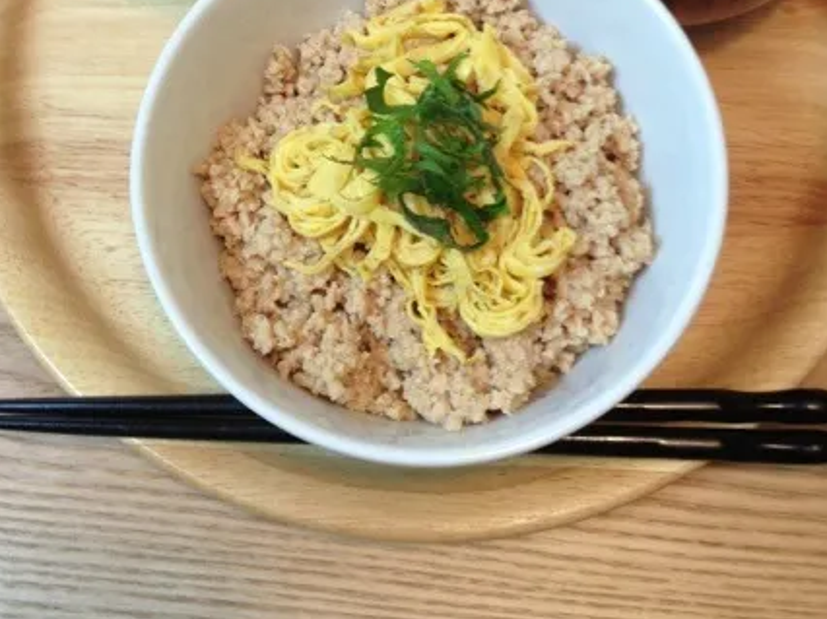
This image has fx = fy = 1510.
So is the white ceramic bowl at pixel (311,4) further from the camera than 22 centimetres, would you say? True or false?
True
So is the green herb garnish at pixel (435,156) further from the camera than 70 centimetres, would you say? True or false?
False
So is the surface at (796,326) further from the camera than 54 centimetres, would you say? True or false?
False
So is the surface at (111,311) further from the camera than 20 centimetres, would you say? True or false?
True
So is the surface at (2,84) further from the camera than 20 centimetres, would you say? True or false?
True
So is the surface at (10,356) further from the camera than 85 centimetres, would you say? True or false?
False
